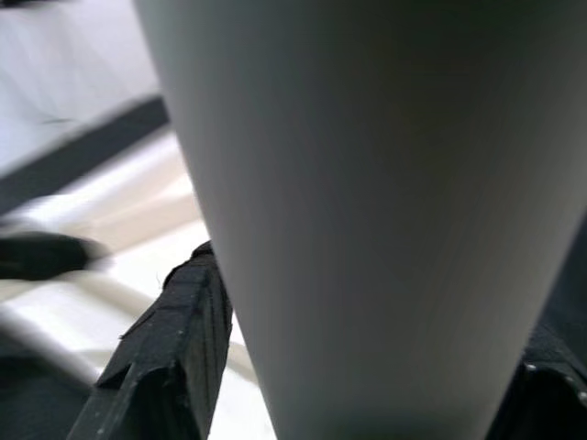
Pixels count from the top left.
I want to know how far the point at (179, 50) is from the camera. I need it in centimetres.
5.0
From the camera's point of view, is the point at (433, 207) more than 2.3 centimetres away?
Yep.
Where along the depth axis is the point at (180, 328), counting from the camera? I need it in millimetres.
63
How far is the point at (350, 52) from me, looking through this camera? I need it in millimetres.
42
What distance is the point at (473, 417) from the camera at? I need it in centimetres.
6.2
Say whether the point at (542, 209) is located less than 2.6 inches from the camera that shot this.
Yep.
